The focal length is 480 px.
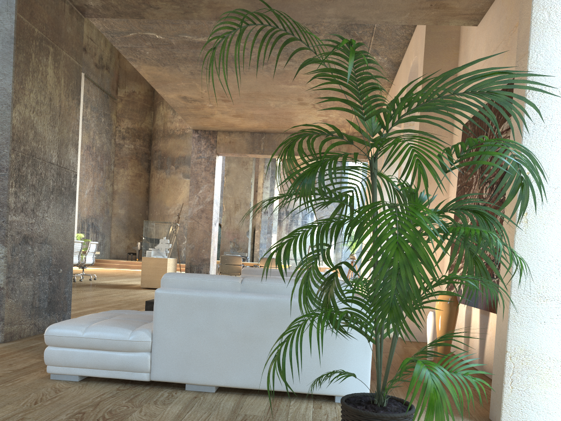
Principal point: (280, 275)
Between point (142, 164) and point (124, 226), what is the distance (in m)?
3.61

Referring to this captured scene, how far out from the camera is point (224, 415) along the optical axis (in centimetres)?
256

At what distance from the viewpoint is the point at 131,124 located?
85.7 ft

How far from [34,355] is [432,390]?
318cm

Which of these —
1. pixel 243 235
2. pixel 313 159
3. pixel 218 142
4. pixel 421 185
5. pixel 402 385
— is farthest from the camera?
pixel 243 235

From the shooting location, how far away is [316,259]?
208 centimetres

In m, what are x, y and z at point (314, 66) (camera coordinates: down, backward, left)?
(-3.23, -7.44, -0.52)

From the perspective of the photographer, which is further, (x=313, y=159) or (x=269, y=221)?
(x=269, y=221)

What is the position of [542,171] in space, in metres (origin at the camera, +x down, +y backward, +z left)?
(-0.41, -1.89, -1.03)

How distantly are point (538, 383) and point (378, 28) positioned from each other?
5133 millimetres

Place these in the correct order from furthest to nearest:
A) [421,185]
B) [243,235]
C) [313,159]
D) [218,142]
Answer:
1. [243,235]
2. [218,142]
3. [421,185]
4. [313,159]

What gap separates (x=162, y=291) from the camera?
9.75ft

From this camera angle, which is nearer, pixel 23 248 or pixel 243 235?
pixel 23 248

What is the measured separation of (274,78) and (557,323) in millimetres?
6671

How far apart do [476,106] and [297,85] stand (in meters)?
6.98

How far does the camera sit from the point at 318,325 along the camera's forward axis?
1694 millimetres

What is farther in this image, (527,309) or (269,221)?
(269,221)

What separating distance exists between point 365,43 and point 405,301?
5908mm

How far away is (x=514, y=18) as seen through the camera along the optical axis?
3.79m

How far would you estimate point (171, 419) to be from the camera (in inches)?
96.8

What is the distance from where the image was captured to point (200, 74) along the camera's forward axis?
8.03 m

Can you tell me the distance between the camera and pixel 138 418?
96.0 inches

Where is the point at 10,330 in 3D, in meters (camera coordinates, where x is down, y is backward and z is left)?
(0.48, -4.15, 2.33)
